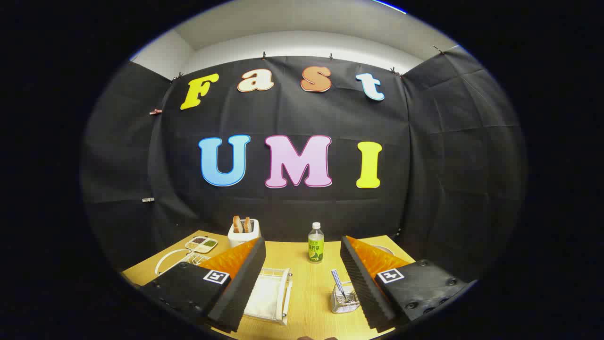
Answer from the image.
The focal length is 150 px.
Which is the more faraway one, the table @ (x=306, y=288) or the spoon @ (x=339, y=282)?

table

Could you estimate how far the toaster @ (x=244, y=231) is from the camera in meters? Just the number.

0.573

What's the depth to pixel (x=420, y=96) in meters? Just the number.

0.688

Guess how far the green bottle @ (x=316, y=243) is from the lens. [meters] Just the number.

0.524

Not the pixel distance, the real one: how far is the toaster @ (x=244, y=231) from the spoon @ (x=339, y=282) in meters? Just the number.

0.443

